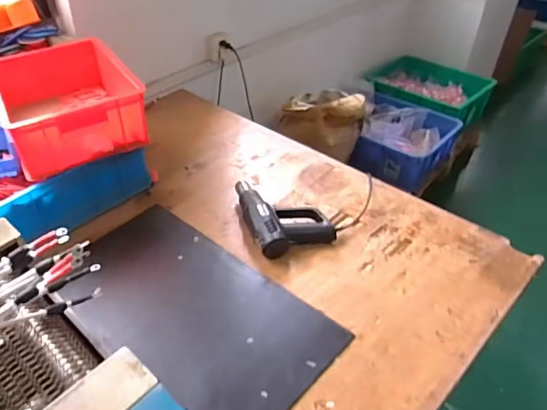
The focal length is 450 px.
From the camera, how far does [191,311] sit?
0.898m

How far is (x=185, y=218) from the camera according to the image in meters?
1.089

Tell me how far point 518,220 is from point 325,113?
91.2 centimetres

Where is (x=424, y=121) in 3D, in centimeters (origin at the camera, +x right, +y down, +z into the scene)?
(69.0, -38.9, 220.8)

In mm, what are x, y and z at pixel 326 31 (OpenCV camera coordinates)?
(261, -901, 2370)

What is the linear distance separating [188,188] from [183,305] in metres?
0.362

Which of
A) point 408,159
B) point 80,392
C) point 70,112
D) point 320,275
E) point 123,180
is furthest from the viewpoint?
point 408,159

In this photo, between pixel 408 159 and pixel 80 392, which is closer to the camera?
pixel 80 392

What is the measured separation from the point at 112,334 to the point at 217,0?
1.213 metres

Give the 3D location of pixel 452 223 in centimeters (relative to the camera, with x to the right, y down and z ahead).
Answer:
(40.3, 4.2, 109.8)

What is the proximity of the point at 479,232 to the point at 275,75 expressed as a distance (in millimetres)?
1648

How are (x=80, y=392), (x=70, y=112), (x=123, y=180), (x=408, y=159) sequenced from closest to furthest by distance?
(x=80, y=392) < (x=70, y=112) < (x=123, y=180) < (x=408, y=159)

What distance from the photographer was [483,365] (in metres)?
1.617

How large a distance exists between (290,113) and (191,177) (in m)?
0.800

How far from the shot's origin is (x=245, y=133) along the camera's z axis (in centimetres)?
139.3

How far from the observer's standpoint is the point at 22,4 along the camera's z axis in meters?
1.156

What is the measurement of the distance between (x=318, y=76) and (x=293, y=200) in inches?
61.06

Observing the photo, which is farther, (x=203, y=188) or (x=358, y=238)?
(x=203, y=188)

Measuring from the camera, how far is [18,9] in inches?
45.10

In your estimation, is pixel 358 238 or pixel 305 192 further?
pixel 305 192

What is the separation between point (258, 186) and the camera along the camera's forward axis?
1180mm

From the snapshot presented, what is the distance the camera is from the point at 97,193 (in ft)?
3.366

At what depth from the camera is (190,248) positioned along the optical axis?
0.998m
